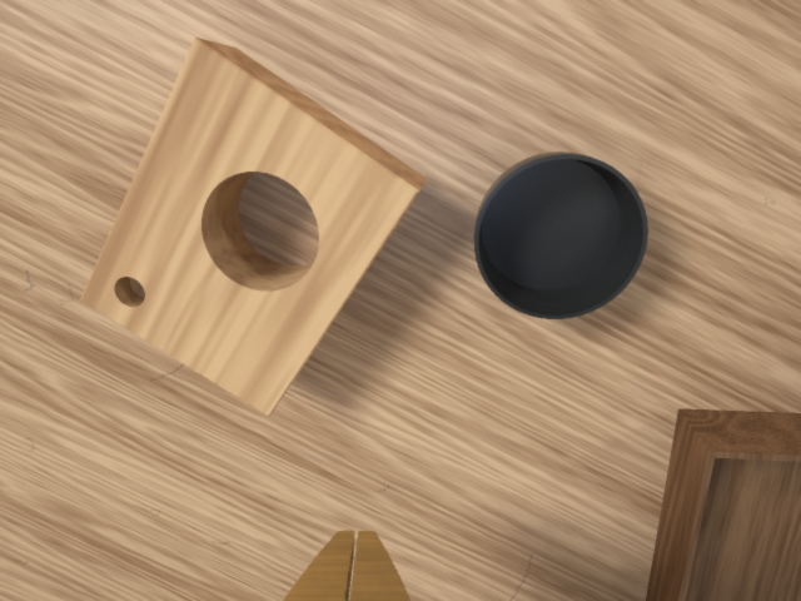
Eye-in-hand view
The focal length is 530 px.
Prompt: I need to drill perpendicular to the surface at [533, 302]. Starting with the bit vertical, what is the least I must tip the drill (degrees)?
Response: 87

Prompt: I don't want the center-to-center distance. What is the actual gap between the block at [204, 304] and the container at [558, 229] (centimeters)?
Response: 1.5

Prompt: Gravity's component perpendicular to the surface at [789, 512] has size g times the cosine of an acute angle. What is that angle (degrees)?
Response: 0

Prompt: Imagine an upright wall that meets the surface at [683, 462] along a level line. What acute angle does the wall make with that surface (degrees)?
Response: 0

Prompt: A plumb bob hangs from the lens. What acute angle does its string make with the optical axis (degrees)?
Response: 21

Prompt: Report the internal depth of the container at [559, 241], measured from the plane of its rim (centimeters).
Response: 1.6

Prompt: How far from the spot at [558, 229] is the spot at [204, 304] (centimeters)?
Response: 9.4

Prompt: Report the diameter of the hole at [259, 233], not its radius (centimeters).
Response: 2.9

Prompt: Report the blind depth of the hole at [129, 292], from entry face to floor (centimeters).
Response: 0.7

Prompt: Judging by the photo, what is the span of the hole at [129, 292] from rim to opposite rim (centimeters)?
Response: 0.8

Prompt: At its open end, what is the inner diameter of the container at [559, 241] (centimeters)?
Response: 3.7

